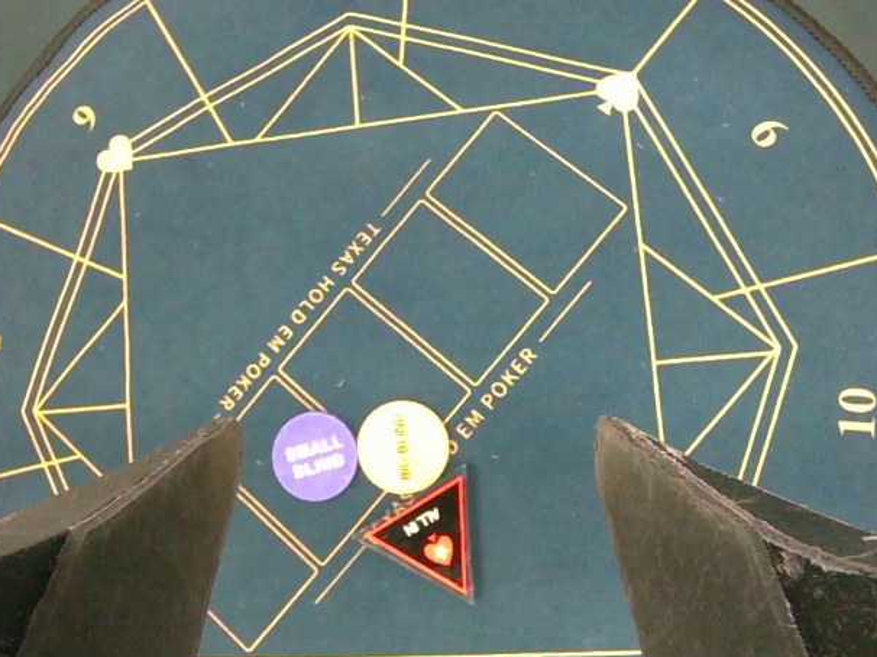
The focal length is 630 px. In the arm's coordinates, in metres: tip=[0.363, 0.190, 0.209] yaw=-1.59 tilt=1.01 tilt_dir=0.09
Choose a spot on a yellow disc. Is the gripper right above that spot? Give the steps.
Yellow disc: at (401, 437)
Where the gripper would land: (475, 472)
Gap right in the image ≈ -0.038 m
Gap up in the image ≈ 0.017 m
Image right, in the arm's axes = (cos(yaw), sin(yaw)) = (cos(-1.59), sin(-1.59)) = (-0.019, -1.000)
Image up, in the arm's axes = (-sin(yaw), cos(yaw)) = (1.000, -0.019)
Move = gap right * image right + gap up * image up = -0.038 * (-0.019, -1.000) + 0.017 * (1.000, -0.019) = (0.018, 0.038) m
Goal = tip + move = (0.363, 0.190) + (0.018, 0.038) = (0.381, 0.228) m
Length of the move = sqrt(0.018^2 + 0.038^2) = 0.042 m
Lined up (within 0.02 m)? 0.042 >= 0.02, so no
